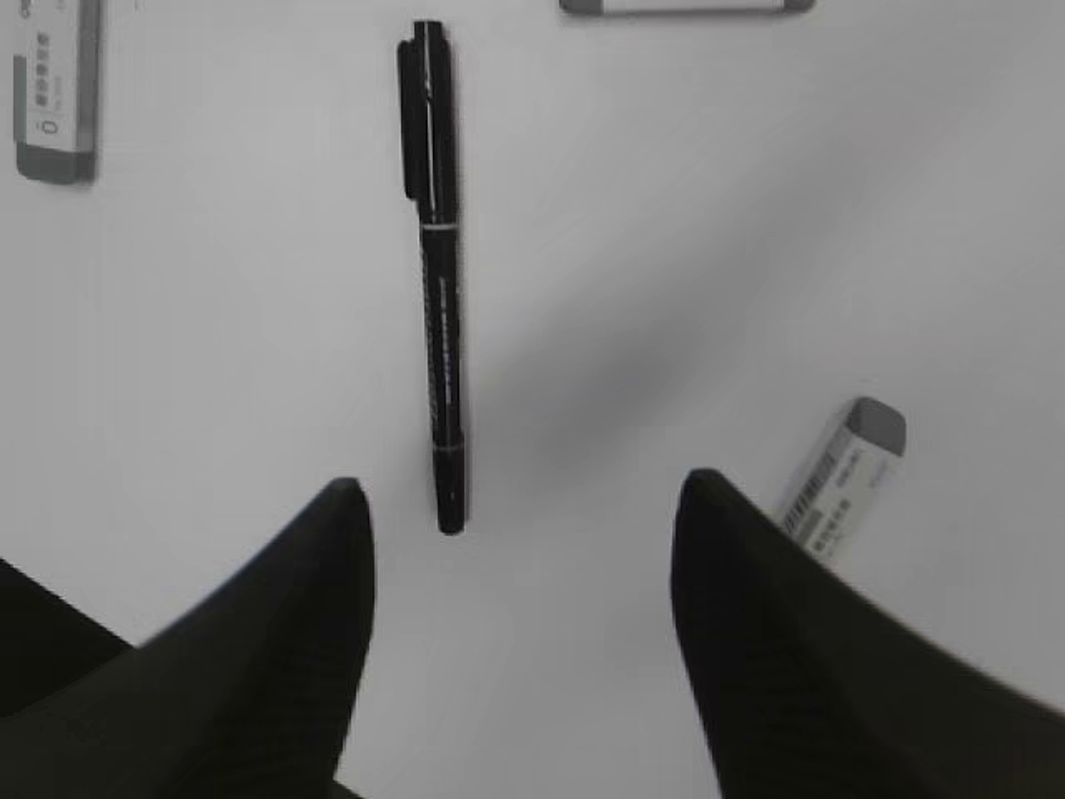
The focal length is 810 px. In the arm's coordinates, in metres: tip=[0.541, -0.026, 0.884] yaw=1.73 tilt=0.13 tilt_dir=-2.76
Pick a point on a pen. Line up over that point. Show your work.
Pen: at (426, 99)
Where the gripper would land: (531, 343)
Error right in the image ~ -0.025 m
Error up in the image ~ 0.064 m
Image right, in the arm's axes = (cos(yaw), sin(yaw)) = (cos(1.73), sin(1.73)) = (-0.159, 0.987)
Image up, in the arm's axes = (-sin(yaw), cos(yaw)) = (-0.987, -0.159)
Move = error right * image right + error up * image up = -0.025 * (-0.159, 0.987) + 0.064 * (-0.987, -0.159) = (-0.059, -0.035) m
Goal = tip + move = (0.541, -0.026) + (-0.059, -0.035) = (0.482, -0.061) m
Distance to move = sqrt((-0.059)**2 + (-0.035)**2) = 0.069 m
Already lined up (within 0.02 m)? 0.069 >= 0.02, so no
